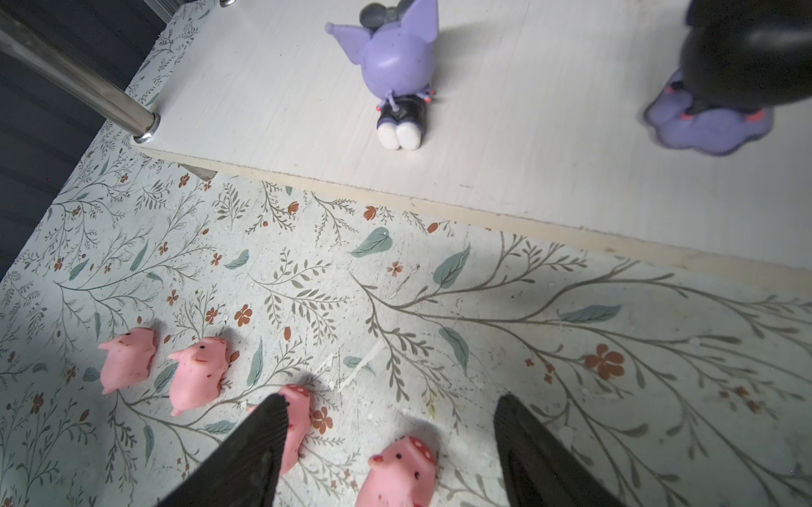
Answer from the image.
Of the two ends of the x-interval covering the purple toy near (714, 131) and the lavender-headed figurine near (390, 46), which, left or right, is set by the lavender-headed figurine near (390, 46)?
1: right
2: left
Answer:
2
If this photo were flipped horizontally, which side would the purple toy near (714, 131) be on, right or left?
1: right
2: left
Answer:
2
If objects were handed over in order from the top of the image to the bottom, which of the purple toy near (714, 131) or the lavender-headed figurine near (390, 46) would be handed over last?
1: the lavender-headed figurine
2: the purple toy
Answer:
2
